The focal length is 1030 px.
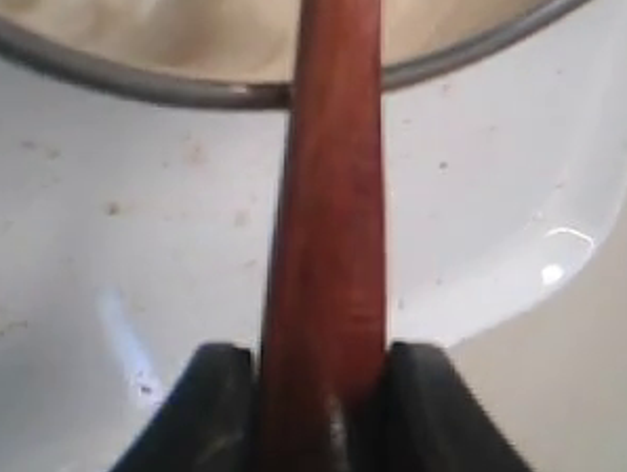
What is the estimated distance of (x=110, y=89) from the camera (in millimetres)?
92

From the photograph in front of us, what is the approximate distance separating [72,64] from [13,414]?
15.4 centimetres

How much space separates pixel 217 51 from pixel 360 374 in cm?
3.7

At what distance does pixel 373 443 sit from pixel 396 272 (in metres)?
0.168

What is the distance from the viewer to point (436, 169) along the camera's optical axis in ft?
0.832

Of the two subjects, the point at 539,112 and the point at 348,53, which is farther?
the point at 539,112

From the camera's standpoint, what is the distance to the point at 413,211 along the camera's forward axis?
0.261 meters

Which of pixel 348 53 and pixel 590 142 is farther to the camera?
pixel 590 142

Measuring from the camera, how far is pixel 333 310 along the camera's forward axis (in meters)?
0.107

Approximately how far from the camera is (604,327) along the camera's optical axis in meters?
0.402

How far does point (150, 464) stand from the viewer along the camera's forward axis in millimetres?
90

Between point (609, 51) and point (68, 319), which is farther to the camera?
point (609, 51)

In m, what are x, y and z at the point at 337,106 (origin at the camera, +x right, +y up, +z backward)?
(0.002, 0.013, -0.104)

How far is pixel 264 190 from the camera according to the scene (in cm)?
22.0

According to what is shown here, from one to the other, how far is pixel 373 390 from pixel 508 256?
20.5 cm

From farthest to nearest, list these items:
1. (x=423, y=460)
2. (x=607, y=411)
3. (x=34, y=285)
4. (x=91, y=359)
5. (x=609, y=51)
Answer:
1. (x=607, y=411)
2. (x=609, y=51)
3. (x=91, y=359)
4. (x=34, y=285)
5. (x=423, y=460)

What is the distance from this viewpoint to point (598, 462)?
518 mm

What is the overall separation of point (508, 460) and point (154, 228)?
128 mm

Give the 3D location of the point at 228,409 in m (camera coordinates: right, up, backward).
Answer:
(-0.008, -0.016, -0.100)

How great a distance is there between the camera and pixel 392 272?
0.276 meters

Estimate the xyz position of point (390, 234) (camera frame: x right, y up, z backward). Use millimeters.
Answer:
(19, 0, -262)

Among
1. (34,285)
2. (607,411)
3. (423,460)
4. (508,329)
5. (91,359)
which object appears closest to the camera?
(423,460)

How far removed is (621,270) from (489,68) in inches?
6.34
